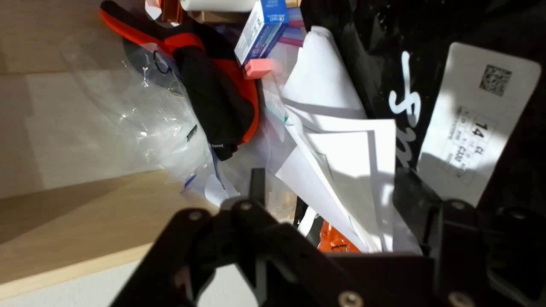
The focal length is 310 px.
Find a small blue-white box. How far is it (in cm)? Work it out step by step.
Location: (266, 24)
Opposite edges: (245, 24), (277, 39)
Apparent span = sqrt((277 - 245)^2 + (39 - 24)^2) = 35 px
Physical span ≈ 4.1 cm
Distance = focal length * physical span / apparent span = 310 * 4.1 / 35 = 36.3 cm
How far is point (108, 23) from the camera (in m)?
0.378
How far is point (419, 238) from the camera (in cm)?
13.7
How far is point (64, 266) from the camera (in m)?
0.336
